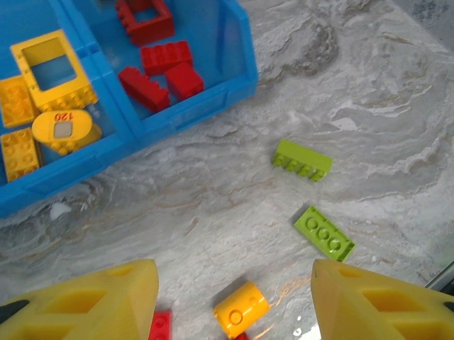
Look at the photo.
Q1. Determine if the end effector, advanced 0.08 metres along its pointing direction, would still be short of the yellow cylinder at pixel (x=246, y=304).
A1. yes

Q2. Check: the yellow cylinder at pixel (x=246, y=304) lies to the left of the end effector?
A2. no

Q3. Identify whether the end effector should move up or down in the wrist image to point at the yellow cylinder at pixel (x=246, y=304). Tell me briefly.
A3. Down.

